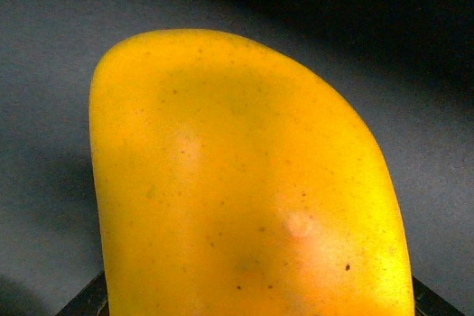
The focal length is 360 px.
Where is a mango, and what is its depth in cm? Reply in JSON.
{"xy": [242, 230], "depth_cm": 6.1}
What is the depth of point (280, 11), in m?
0.124
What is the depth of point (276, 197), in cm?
6.1
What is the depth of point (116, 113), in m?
0.068
